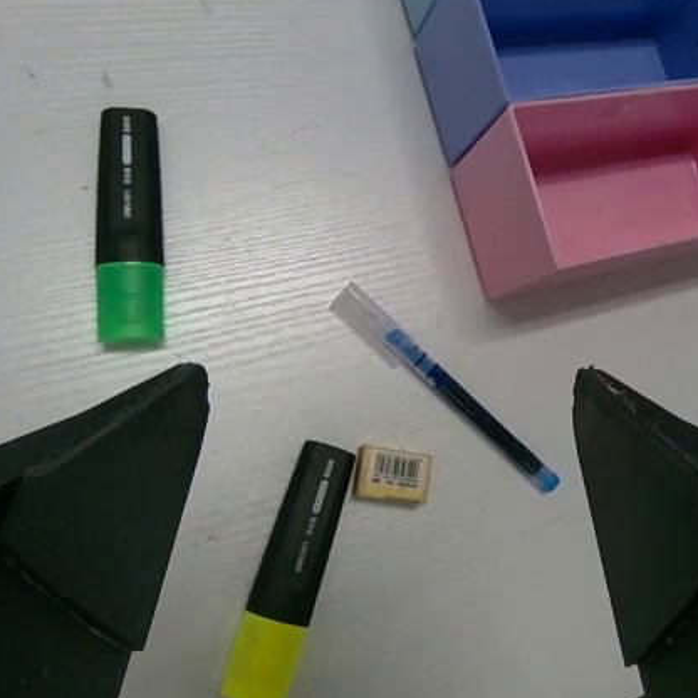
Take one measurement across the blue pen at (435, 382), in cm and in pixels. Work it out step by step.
True size ≈ 14.1 cm
Edge pixels: (339, 294), (552, 488)
Size in pixels = √((552 − 339)² + (488 − 294)²) = 288 px
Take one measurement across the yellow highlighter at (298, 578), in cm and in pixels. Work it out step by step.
True size ≈ 2.6 cm
Edge pixels: (260, 567), (320, 585)
Size in pixels = √((320 − 260)² + (585 − 567)²) = 63 px
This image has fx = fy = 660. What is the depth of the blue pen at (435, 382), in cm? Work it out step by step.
Depth = focal length × true size ÷ size in pixels = 660 × 14.1 ÷ 288 = 32.3 cm
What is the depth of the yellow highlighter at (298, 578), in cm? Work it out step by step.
Depth = focal length × true size ÷ size in pixels = 660 × 2.6 ÷ 63 = 27.2 cm
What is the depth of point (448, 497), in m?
0.311
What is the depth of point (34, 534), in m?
0.084
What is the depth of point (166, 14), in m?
0.316
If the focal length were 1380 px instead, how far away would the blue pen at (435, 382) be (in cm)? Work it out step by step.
Depth = focal length × true size ÷ size in pixels = 1380 × 14.1 ÷ 288 = 67.6 cm
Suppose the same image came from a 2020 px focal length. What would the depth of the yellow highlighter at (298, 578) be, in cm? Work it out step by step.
Depth = focal length × true size ÷ size in pixels = 2020 × 2.6 ÷ 63 = 83.4 cm
